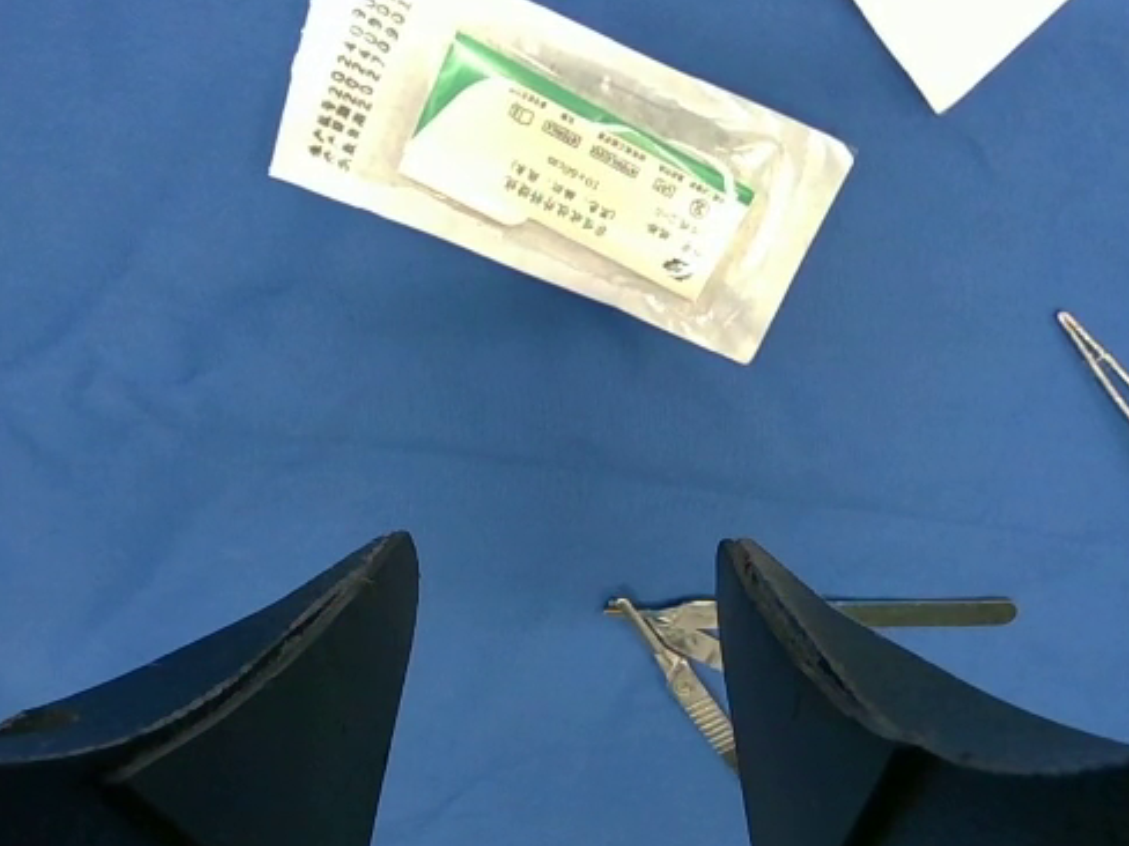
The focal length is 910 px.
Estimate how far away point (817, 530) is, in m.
0.263
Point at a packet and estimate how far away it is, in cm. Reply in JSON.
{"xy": [456, 112], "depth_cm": 21.3}
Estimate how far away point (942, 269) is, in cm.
23.6
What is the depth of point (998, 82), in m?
0.220
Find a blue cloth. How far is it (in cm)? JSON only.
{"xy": [165, 377], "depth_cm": 23.9}
